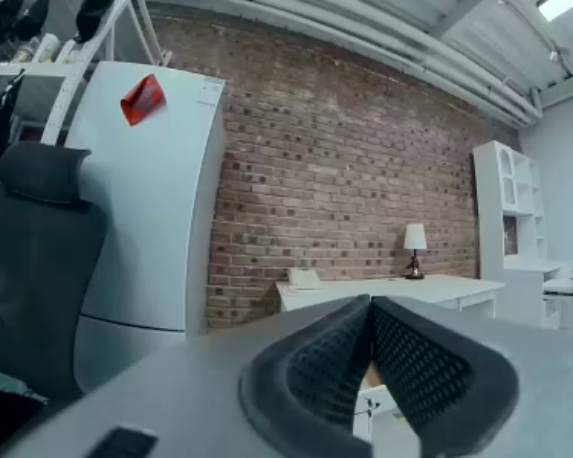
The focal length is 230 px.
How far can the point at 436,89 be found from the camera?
5.222ft

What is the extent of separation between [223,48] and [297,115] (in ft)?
2.29

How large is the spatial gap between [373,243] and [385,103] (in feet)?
3.62

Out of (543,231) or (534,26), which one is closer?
(534,26)

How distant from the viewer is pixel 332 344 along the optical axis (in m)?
0.08

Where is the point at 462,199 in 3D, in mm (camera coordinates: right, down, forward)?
(1504, -215, 1601)

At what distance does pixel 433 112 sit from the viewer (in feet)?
5.16

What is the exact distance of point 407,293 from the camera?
3.376ft

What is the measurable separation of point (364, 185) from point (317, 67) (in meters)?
0.93

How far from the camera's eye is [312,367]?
0.232 feet

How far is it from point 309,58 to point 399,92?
2.628 ft

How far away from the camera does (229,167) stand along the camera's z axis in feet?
4.36

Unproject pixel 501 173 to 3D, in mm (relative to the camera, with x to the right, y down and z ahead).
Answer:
(1772, -413, 1328)

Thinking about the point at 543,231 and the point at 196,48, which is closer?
the point at 196,48

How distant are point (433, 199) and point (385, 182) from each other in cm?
47.0

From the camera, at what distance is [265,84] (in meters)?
1.35

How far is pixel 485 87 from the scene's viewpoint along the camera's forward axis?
4.451 feet

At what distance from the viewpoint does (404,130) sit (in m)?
1.52

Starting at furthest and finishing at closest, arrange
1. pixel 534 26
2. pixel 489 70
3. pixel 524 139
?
pixel 524 139 → pixel 489 70 → pixel 534 26

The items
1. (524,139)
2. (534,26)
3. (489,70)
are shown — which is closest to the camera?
(534,26)

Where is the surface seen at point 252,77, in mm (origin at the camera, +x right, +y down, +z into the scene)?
(-273, -959, 1342)

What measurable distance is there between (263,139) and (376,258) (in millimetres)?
1051

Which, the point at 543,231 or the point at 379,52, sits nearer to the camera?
the point at 379,52
